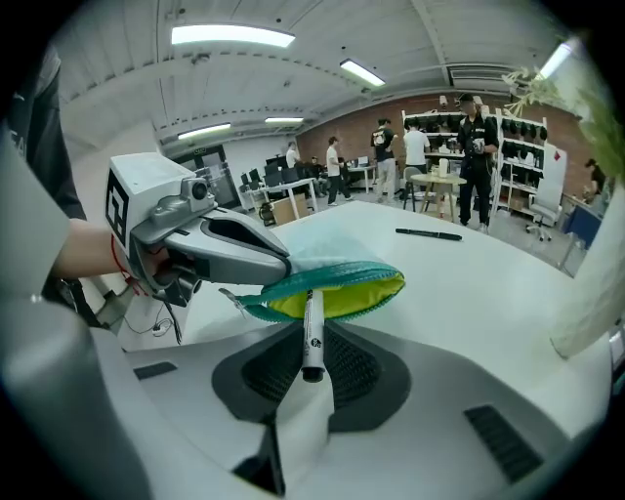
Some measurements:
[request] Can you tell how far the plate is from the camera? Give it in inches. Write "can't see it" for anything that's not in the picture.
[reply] can't see it
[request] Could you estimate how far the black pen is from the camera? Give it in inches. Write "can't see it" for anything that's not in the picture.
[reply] 10.4
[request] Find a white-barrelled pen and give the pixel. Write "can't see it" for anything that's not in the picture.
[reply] (311, 336)
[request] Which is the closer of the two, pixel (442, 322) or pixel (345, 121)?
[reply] pixel (442, 322)
